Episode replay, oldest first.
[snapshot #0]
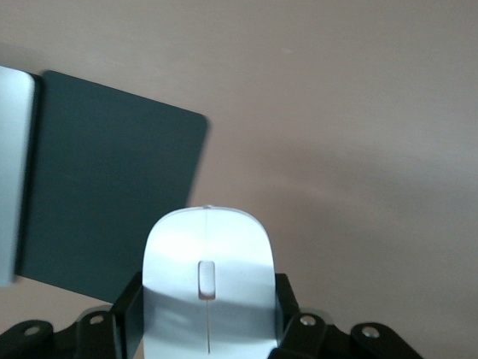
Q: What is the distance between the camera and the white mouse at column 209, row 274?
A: 14.4 cm
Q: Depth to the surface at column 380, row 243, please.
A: 31.6 cm
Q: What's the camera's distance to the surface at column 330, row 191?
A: 30.7 cm
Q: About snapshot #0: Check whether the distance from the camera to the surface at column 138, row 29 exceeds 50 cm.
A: No
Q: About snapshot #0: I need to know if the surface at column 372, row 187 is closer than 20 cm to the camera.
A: No
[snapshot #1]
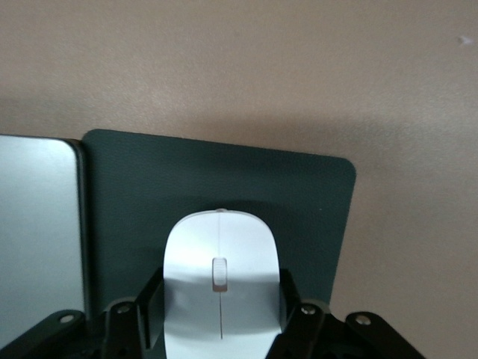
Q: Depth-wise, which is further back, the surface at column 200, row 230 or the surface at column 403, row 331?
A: The surface at column 403, row 331
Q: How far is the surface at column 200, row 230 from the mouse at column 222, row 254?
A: 1.6 cm
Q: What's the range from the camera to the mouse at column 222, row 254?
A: 14.3 cm
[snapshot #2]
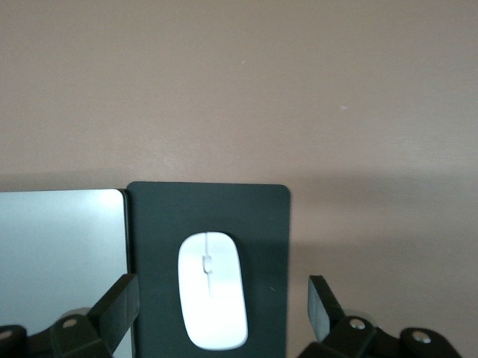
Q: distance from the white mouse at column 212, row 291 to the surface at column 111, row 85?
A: 22.3 cm
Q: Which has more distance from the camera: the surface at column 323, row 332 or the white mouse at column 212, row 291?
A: The white mouse at column 212, row 291
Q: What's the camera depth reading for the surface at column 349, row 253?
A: 27.2 cm
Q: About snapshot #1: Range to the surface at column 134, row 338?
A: 9.0 cm
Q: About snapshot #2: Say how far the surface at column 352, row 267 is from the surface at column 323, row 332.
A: 16.9 cm
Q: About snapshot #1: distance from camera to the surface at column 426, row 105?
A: 16.7 cm
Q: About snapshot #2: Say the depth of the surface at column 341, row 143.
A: 27.0 cm
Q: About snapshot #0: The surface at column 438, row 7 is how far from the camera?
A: 27.5 cm
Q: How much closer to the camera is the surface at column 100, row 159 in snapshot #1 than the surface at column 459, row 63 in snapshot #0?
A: 11.7 cm
